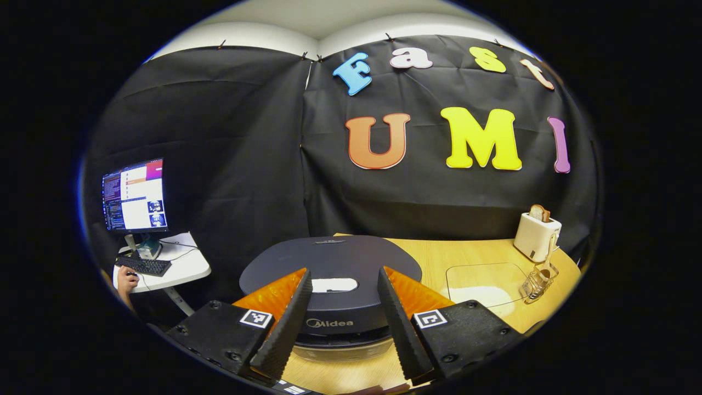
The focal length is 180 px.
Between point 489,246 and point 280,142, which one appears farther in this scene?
point 280,142

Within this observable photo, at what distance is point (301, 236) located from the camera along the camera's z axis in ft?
3.069

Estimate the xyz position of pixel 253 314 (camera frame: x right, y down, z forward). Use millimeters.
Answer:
(-50, 68, 60)

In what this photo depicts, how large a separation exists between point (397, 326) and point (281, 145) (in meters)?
0.935

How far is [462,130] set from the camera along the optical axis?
528 millimetres

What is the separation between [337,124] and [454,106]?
0.573 metres

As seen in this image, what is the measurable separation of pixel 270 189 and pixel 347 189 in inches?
15.52

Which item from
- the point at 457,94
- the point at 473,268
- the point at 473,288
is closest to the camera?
the point at 473,288

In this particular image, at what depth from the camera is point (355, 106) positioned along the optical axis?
0.770 meters

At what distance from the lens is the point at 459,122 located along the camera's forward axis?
20.67 inches

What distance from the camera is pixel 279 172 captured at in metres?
0.835

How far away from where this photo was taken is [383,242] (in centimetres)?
28.4

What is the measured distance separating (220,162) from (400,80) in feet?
3.171

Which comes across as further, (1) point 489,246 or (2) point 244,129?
(2) point 244,129

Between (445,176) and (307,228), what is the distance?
76.2cm

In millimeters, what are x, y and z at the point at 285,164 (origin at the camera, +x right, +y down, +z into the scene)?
(-338, -203, 849)

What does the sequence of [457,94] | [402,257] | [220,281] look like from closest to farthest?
[402,257] → [457,94] → [220,281]

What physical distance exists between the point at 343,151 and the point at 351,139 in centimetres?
7.4

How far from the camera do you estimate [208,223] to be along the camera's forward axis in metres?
0.623

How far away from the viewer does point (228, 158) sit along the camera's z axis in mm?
662

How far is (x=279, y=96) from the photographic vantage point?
0.762 meters

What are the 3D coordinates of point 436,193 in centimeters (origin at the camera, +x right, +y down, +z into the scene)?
(34.6, -2.3, 63.4)

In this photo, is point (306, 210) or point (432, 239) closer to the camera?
point (432, 239)
